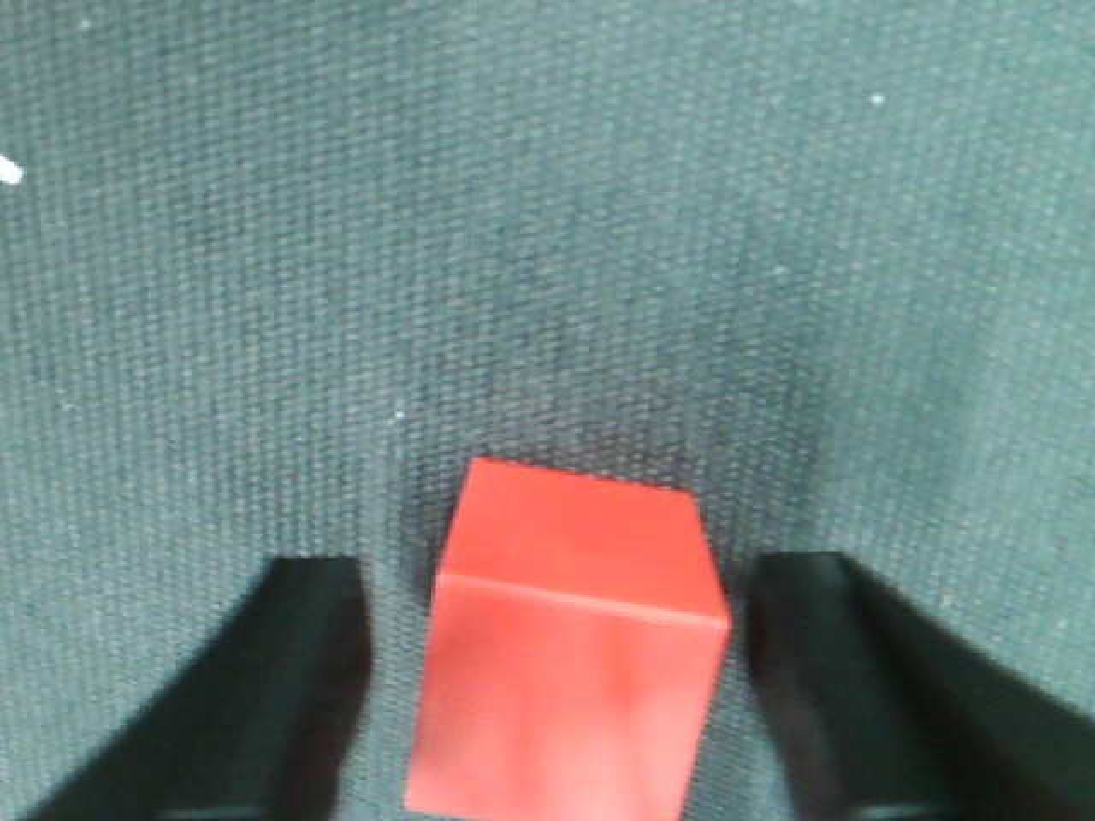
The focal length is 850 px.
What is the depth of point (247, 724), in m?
0.078
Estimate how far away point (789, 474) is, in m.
0.111
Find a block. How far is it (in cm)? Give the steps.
Pixel: (575, 647)
Endpoints: (428, 632), (720, 672)
Apparent span = sqrt((720 - 428)^2 + (672 - 632)^2) = 295 px
True span: about 3.2 cm
Distance from the camera = focal length * true span / apparent span = 850 * 3.2 / 295 = 9.2 cm
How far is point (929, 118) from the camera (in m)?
0.101
